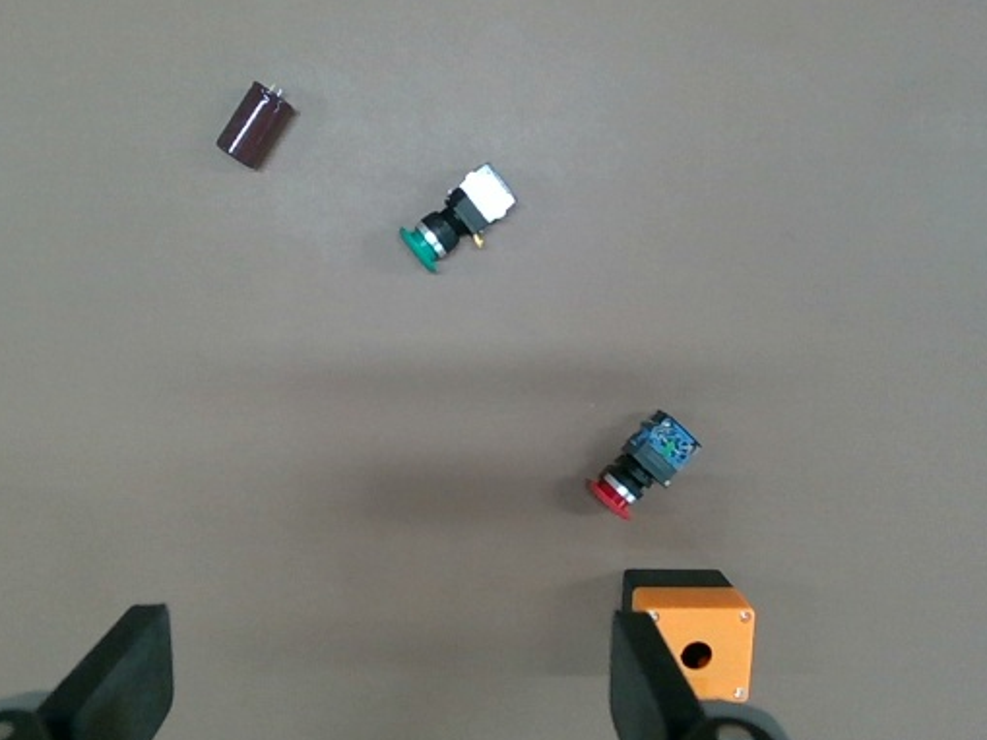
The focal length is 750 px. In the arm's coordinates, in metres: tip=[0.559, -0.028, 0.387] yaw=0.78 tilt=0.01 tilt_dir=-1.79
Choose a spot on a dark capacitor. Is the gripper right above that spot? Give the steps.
Dark capacitor: at (251, 136)
Going straight down, the gripper lands at: (432, 370)
Gap right in the picture ≈ -0.120 m
Gap up in the picture ≈ 0.165 m
Picture right, in the arm's axes = (cos(yaw), sin(yaw)) = (cos(0.78), sin(0.78)) = (0.711, 0.703)
Picture up, in the arm's axes = (-sin(yaw), cos(yaw)) = (-0.703, 0.711)
Move = gap right × picture right + gap up × picture up = -0.120 × (0.711, 0.703) + 0.165 × (-0.703, 0.711) = (-0.201, 0.033) m
New position = tip + move = (0.559, -0.028) + (-0.201, 0.033) = (0.358, 0.005) m
Distance to move = √((-0.201)² + 0.033²) = 0.204 m
Lined up (within 0.02 m)? 0.204 ≥ 0.02, so no
